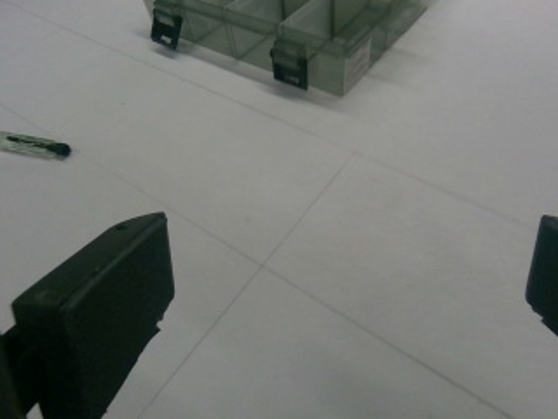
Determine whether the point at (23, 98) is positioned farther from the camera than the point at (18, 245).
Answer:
Yes.
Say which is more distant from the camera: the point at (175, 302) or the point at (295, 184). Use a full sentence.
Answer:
Of the point at (175, 302) and the point at (295, 184), the more distant from the viewpoint is the point at (295, 184).
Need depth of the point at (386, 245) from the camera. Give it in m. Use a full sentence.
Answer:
From the look of it, the point at (386, 245) is 0.192m from the camera.
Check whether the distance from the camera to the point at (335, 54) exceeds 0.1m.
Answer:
Yes.
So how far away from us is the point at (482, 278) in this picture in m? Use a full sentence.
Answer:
The point at (482, 278) lies at roughly 0.175m from the camera.
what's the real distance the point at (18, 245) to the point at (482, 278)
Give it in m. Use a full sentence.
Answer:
Measured in 3D, the distance from the point at (18, 245) to the point at (482, 278) is 0.245m.
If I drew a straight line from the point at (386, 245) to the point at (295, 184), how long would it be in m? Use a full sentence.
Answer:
The 3D distance between the point at (386, 245) and the point at (295, 184) comes to 0.064m.
